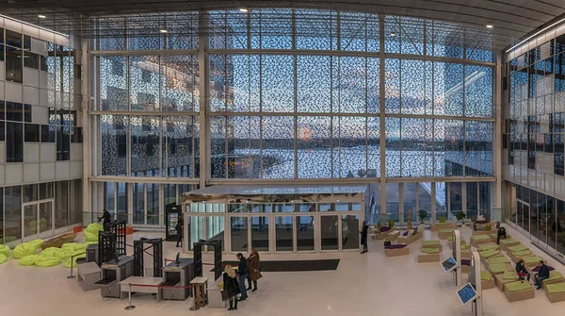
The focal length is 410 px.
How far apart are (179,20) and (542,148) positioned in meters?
15.7

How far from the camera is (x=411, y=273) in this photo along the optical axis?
12.8 meters

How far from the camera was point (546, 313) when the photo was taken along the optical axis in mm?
9523

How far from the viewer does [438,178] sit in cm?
2092

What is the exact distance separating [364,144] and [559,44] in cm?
882

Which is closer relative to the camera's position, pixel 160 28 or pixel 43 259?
pixel 43 259

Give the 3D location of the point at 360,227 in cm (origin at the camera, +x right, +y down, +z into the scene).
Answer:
(301, 270, 1588)

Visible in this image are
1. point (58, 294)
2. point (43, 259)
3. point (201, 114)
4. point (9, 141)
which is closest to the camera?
point (58, 294)

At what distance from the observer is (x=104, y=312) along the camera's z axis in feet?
31.9

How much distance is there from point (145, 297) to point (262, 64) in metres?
12.8

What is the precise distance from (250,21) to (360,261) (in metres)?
11.3

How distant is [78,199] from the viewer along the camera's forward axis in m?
21.1

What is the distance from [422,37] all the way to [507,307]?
1433 cm

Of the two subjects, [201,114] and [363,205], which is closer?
[363,205]

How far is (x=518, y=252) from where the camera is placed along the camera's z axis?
46.1 feet

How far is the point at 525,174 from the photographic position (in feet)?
60.5

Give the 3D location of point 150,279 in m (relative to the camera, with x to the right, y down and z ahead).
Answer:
(-3.49, 3.20, 10.79)

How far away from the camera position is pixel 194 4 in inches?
571

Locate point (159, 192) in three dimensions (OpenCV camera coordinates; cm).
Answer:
(-639, 181, 2130)

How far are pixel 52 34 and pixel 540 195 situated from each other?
22593mm

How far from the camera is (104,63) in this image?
69.6 ft

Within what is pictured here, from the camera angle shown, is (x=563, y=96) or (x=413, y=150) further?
(x=413, y=150)

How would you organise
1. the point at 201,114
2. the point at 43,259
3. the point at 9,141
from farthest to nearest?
1. the point at 201,114
2. the point at 9,141
3. the point at 43,259
